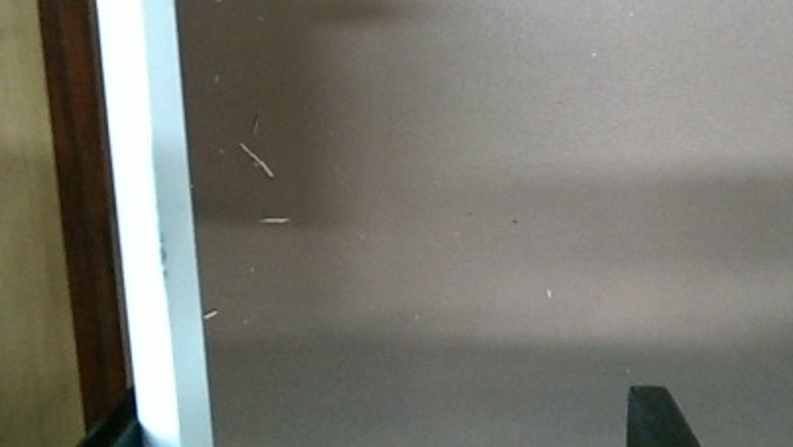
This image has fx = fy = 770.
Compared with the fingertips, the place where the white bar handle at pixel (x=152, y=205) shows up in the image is higher.
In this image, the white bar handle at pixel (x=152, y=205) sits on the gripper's left.
